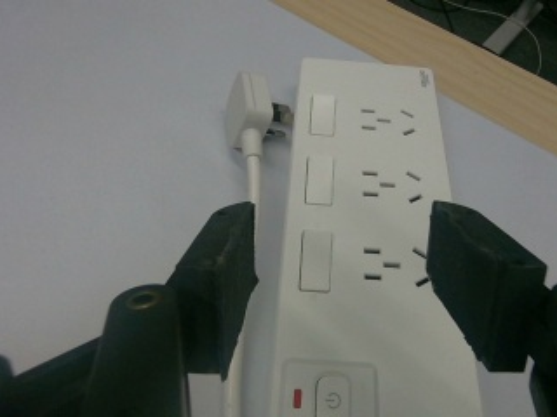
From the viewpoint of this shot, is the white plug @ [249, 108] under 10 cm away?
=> No.
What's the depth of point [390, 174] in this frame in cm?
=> Around 19.5 cm.
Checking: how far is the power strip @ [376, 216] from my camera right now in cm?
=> Around 18.3 cm.
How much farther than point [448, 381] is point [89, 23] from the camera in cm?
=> Around 14.4 cm.
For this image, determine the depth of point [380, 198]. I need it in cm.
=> Around 18.7 cm.
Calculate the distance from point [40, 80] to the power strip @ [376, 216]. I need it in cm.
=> Around 23.7 cm.
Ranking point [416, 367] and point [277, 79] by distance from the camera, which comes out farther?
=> Point [277, 79].
